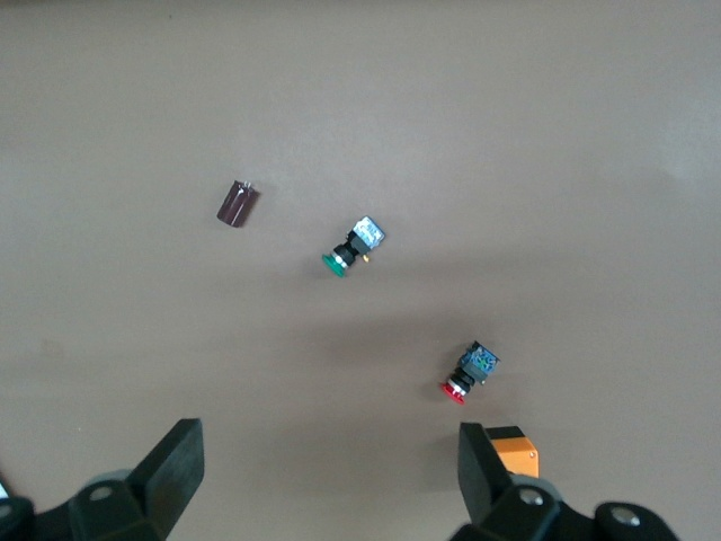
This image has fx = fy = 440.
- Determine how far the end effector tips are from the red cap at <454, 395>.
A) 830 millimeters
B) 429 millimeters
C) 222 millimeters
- B
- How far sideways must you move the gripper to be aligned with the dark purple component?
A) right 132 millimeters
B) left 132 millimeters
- B
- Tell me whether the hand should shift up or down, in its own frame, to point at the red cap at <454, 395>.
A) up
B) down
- B
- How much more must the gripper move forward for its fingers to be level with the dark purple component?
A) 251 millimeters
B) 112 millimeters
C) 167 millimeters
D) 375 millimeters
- D
